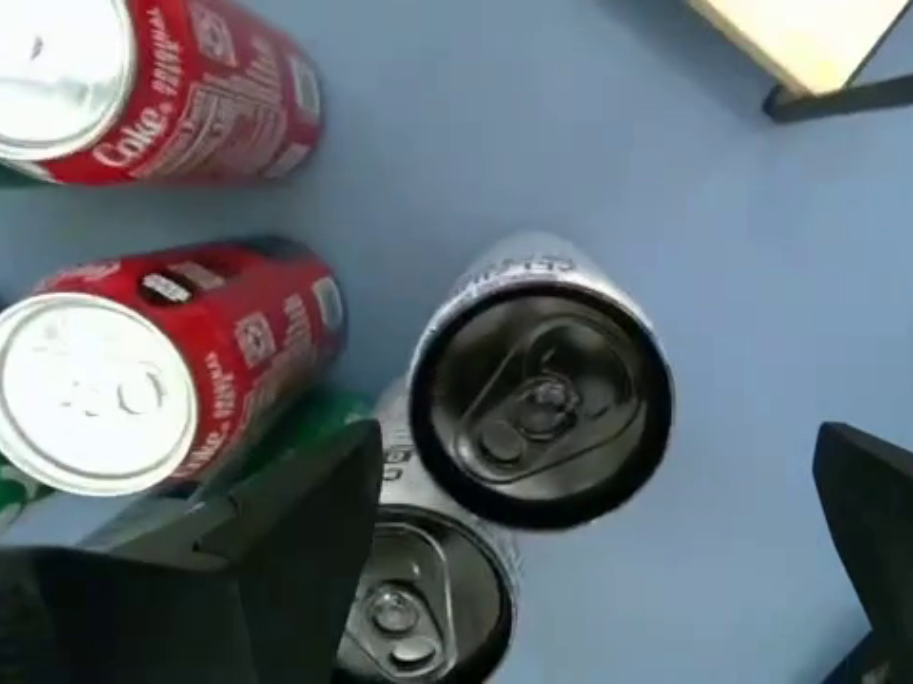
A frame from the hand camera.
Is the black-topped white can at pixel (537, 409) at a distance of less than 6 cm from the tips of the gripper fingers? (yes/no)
yes
